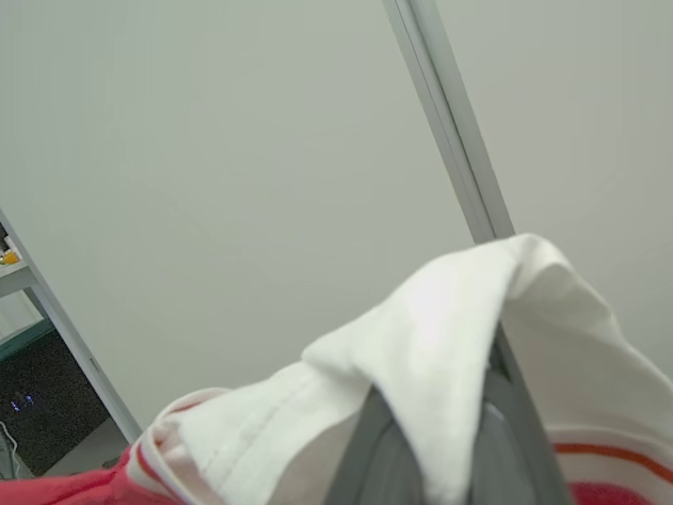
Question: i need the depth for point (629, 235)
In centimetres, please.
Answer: approx. 67.1 centimetres

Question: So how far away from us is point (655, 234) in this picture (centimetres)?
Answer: approx. 66.0 centimetres

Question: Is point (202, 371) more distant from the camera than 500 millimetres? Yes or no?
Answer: yes

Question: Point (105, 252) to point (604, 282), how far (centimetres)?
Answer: approx. 83.6 centimetres

